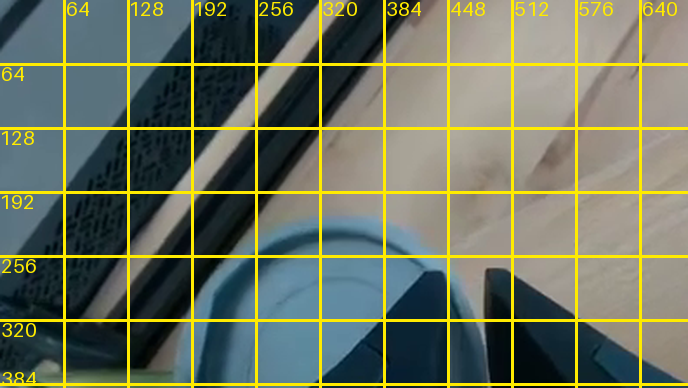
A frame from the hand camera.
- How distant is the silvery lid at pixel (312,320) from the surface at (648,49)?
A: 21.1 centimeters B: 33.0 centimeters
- A
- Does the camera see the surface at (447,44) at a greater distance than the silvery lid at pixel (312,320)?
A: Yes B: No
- A
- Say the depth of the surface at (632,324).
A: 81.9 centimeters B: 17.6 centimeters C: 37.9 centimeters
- B
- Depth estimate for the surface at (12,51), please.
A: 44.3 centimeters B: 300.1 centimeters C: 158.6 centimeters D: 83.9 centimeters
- C
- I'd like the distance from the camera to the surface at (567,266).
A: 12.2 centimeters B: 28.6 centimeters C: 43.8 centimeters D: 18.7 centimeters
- D
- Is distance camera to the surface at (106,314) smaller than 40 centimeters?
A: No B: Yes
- B
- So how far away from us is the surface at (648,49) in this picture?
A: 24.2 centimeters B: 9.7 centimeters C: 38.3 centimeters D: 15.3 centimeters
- A
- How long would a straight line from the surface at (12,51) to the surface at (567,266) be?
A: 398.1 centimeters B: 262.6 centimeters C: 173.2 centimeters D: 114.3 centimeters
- C
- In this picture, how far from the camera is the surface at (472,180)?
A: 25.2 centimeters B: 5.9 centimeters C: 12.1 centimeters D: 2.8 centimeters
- A
